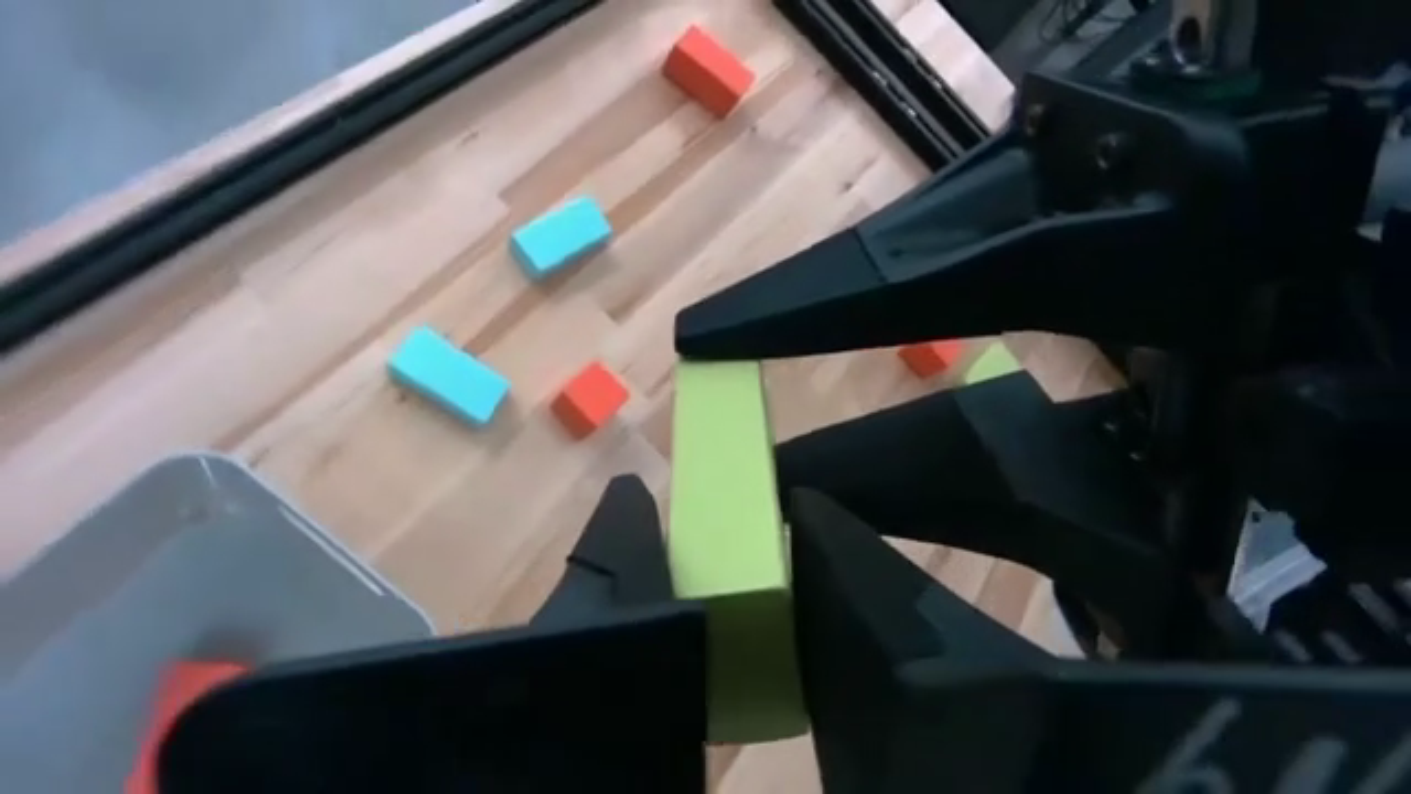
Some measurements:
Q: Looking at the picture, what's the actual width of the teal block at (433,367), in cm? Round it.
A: 3 cm
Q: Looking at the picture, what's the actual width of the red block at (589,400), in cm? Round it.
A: 4 cm
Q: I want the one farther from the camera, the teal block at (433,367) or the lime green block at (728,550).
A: The teal block
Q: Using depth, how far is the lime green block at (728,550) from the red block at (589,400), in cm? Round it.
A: 32 cm
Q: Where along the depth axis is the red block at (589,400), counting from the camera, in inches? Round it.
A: 16 in
